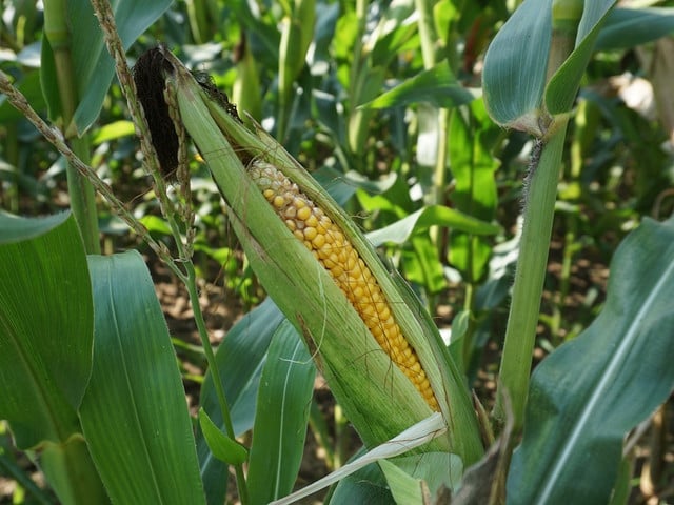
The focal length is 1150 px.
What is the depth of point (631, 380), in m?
0.599
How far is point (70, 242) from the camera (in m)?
0.548
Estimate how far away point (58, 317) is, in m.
0.566
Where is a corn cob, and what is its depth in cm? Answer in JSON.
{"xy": [341, 267], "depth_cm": 54.1}
